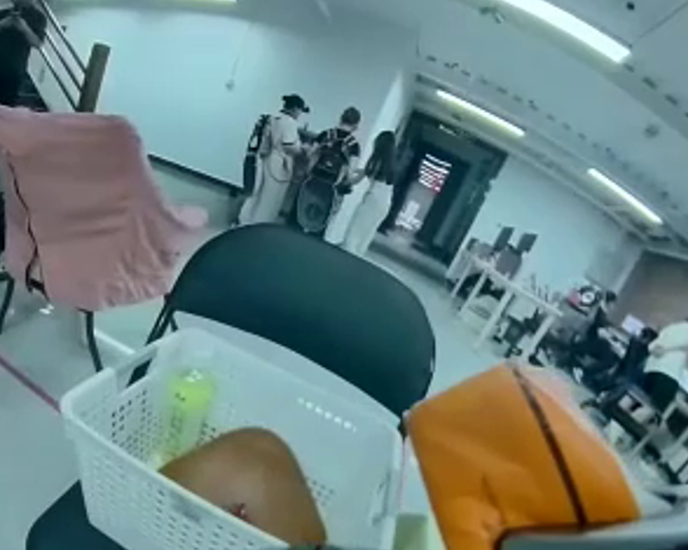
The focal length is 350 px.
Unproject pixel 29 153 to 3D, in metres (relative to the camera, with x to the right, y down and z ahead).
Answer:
(-0.723, -0.339, 0.671)

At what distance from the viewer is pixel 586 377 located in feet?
14.280

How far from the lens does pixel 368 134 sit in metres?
4.103

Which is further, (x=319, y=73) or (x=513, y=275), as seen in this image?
(x=319, y=73)

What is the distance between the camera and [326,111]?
4101mm

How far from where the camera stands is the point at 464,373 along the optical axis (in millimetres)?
2652

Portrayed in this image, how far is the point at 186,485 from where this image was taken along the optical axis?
373 millimetres

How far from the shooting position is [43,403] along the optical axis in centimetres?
82.9

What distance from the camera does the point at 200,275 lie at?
536mm

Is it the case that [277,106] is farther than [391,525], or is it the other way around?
[277,106]

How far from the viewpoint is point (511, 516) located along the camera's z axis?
13.0 centimetres

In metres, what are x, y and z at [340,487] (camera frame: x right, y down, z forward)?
(0.000, 0.320, 0.469)

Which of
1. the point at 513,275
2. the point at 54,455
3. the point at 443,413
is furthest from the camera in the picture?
the point at 513,275

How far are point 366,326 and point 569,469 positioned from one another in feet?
1.379

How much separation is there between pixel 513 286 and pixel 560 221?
297.5cm

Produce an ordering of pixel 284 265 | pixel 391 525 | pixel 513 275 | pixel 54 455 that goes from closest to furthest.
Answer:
pixel 391 525 → pixel 284 265 → pixel 54 455 → pixel 513 275

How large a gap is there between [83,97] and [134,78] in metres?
1.340

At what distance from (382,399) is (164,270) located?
1.005 m

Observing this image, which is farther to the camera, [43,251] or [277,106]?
[277,106]

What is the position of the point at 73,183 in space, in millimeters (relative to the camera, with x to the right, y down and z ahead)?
(-657, -265, 759)

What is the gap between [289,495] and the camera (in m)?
0.424

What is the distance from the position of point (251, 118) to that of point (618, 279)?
6.019 meters

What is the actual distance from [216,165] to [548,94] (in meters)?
3.986
